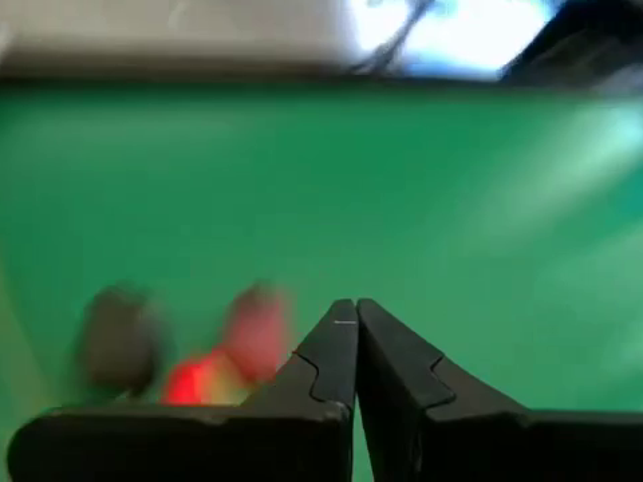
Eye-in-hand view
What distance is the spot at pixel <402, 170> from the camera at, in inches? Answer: Approx. 12.7in
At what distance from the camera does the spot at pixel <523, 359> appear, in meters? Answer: Approx. 0.266m
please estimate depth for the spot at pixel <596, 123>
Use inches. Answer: Approx. 18.6in
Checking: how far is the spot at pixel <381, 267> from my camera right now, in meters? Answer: Approx. 0.267m
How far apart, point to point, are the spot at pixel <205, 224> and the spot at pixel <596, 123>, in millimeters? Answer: Approx. 441mm
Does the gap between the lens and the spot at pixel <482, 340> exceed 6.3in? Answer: Yes
